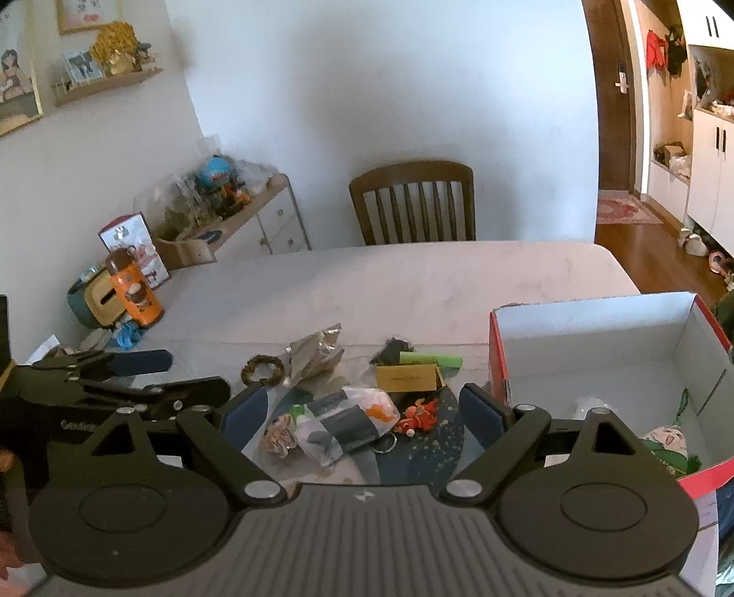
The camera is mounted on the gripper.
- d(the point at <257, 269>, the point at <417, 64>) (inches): 36
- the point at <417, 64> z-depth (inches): 38
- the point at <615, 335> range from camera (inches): 13
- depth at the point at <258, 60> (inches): 41
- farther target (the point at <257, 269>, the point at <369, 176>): point at <369, 176>
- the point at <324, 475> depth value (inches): 13
